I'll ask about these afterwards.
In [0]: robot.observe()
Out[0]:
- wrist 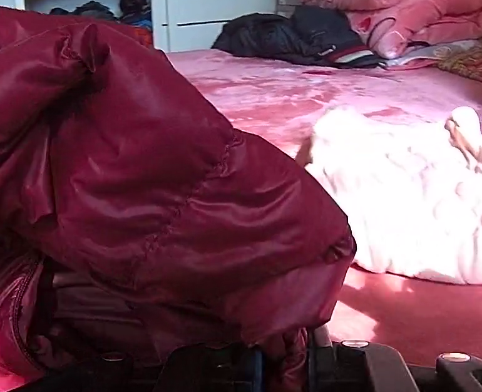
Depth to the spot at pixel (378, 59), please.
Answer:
106.3cm
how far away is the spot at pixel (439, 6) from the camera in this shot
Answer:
103.4cm
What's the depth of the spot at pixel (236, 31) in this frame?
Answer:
131.3cm
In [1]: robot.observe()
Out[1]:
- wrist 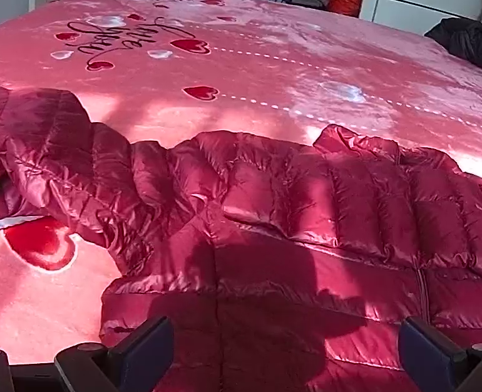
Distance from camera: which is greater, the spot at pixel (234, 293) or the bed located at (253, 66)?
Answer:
the bed located at (253, 66)
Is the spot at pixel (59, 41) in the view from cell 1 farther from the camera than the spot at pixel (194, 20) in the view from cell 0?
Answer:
nope
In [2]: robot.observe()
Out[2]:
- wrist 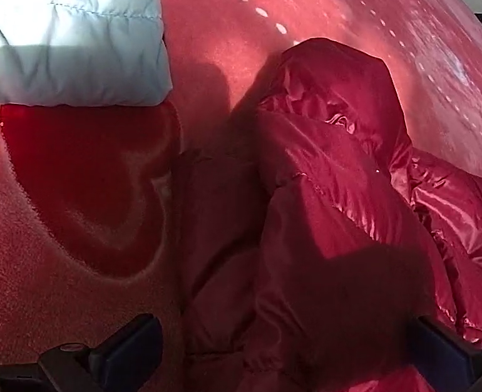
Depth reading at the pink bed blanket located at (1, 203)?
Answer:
12.5cm
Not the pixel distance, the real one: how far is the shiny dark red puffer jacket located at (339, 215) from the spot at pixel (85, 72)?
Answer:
9.2cm
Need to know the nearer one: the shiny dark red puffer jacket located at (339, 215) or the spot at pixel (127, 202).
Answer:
the shiny dark red puffer jacket located at (339, 215)
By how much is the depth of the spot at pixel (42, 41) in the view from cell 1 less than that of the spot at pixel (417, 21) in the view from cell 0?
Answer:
42.2cm
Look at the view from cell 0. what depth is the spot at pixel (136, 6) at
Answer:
234.2cm
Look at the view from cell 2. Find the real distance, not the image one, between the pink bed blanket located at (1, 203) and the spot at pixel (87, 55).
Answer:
5.3cm
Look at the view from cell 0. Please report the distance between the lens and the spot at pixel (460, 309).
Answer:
24.6cm
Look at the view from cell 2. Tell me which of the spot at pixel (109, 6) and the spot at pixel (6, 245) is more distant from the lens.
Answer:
the spot at pixel (109, 6)
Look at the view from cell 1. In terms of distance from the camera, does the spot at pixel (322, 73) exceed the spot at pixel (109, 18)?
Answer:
nope
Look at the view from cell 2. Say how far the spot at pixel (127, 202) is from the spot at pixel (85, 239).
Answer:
2.2cm
